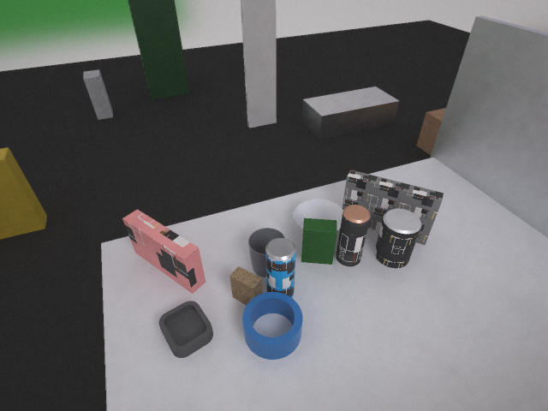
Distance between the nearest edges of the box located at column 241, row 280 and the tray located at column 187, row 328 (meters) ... 0.066
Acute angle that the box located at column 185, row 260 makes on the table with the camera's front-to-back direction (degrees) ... 53
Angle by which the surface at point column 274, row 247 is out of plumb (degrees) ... 90
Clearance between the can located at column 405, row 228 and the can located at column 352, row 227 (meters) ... 0.032
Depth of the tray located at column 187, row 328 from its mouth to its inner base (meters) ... 0.015
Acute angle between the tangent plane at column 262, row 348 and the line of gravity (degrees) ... 0
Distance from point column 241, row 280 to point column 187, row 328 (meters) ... 0.129
